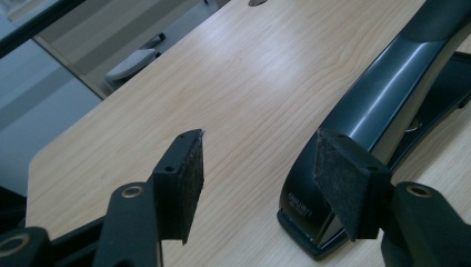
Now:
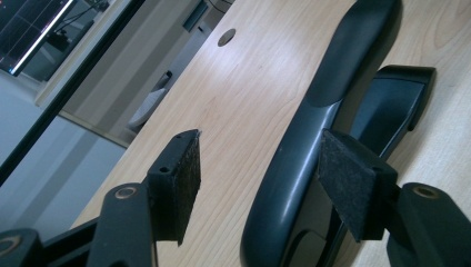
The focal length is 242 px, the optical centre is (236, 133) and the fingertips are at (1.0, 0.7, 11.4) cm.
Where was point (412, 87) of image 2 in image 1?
[469, 70]
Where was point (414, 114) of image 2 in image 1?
[468, 94]
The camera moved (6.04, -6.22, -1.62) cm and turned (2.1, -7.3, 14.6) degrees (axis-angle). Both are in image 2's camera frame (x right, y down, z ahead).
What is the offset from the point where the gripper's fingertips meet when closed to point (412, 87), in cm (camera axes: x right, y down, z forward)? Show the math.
Match in image 1: (469, 70)
Lens distortion: small
Without the rotation = (469, 70) rotated by (-2.1, 7.3, -14.6) degrees = (506, 3)
Parallax in x = 506 - 412 = 94 px
Pixels from centre = 506 - 236 = 270 px
Depth = (focal length * move right - pixels from centre * move ahead) / parallax = (242 * 6.04 - 270 * (-1.62)) / 94 = (1461.68 - (-437.4)) / 94 = 1899.08 / 94 = 20.2 cm
Right of the camera ~ 14.9 cm
Down from the camera ~ -3.9 cm
Offset = (right, down, depth) - fingertips = (14.9, -3.9, 20.2) - (1.0, 0.7, 11.4) = (13.9, -4.6, 8.8) cm
If I closed now, would that point be between the fingertips? no
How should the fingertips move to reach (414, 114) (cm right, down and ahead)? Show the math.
Match in image 1: (468, 94)
Lens distortion: small
Without the rotation = (468, 94) rotated by (-2.1, 7.3, -14.6) degrees = (513, 29)
Parallax in x = 513 - 414 = 99 px
Pixels from centre = 513 - 236 = 277 px
Depth = (focal length * move right - pixels from centre * move ahead) / parallax = (242 * 6.04 - 277 * (-1.62)) / 99 = (1461.68 - (-448.74)) / 99 = 1910.42 / 99 = 19.3 cm
Right of the camera ~ 14.4 cm
Down from the camera ~ -1.5 cm
Offset = (right, down, depth) - fingertips = (14.4, -1.5, 19.3) - (1.0, 0.7, 11.4) = (13.4, -2.2, 7.9) cm
If I closed now, would that point be between the fingertips? no
